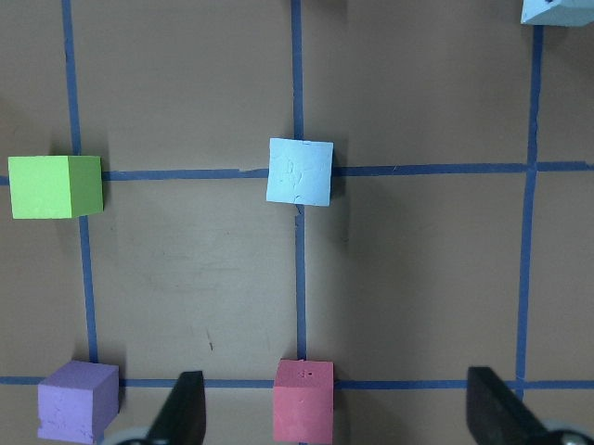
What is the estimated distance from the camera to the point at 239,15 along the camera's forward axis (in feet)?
1.432

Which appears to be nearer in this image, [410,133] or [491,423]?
[491,423]

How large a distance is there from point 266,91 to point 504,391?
1.252ft

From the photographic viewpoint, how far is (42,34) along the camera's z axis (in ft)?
1.472

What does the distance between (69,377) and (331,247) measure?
0.316m

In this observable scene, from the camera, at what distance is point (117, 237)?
474 mm

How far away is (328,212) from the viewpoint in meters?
0.458

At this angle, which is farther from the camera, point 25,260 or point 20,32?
point 25,260

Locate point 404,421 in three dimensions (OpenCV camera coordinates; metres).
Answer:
(0.118, 0.223, 0.485)

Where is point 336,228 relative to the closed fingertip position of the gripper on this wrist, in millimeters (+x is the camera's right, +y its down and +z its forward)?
(27, -53, 300)

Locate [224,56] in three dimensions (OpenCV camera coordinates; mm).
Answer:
(-77, -173, 442)

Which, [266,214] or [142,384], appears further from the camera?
[142,384]

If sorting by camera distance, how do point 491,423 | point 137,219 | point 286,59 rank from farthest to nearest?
point 137,219 > point 286,59 > point 491,423

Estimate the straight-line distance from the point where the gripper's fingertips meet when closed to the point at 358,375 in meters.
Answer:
0.344

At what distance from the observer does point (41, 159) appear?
1.334 feet

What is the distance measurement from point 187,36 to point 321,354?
14.48 inches

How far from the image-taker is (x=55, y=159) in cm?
40.7

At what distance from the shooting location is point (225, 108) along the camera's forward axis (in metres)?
0.449

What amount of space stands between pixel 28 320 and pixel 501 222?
0.536 m

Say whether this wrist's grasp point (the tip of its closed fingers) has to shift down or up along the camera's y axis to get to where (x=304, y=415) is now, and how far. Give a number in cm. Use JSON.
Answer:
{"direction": "down", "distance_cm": 13.2}

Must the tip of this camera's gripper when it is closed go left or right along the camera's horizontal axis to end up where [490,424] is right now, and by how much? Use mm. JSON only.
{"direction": "right", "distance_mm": 44}

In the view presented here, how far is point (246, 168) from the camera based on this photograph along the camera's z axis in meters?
0.456

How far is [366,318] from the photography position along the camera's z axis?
1.548 ft

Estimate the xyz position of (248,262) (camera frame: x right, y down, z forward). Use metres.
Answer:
(-0.056, 0.042, 0.470)

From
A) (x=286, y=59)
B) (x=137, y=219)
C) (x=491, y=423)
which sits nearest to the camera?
(x=491, y=423)

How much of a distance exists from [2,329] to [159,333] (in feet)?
0.608

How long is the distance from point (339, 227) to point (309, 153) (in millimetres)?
102
